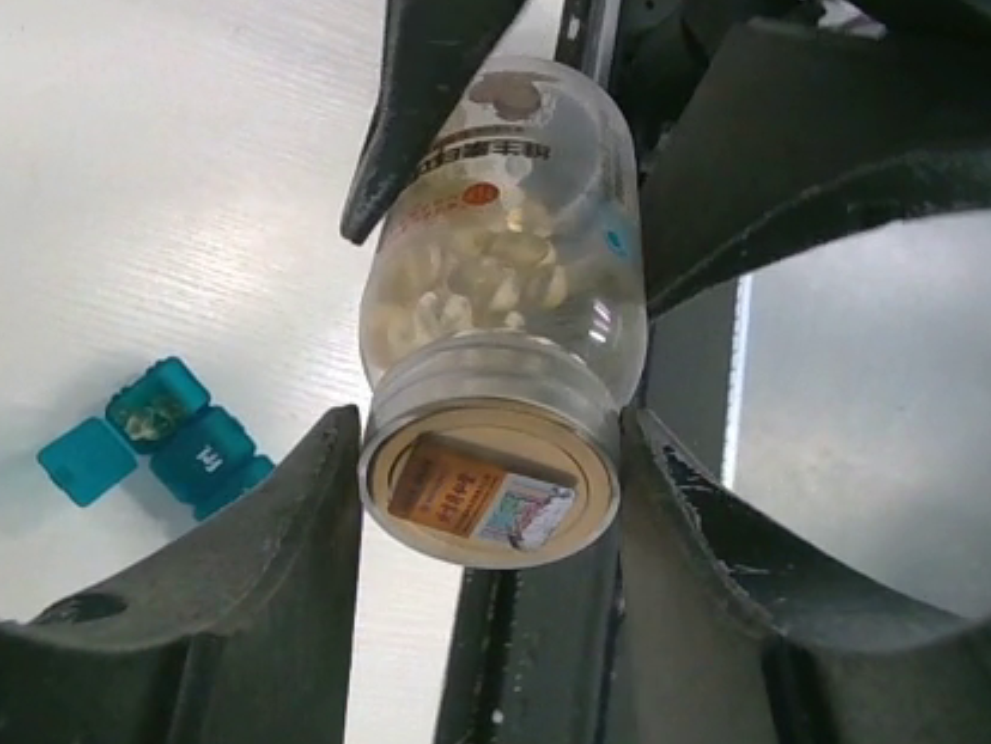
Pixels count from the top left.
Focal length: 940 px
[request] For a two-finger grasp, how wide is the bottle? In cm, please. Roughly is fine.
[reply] 5 cm
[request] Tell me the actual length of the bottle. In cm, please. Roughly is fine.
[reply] 10 cm
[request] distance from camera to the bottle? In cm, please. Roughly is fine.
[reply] 15 cm
